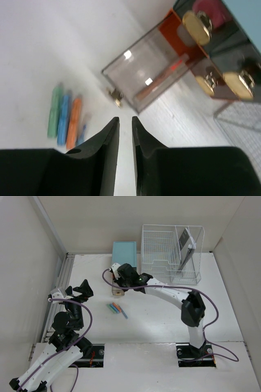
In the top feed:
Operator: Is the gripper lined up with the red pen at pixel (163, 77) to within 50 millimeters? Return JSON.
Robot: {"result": false}
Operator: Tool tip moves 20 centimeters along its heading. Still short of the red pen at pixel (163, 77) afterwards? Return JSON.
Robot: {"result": false}
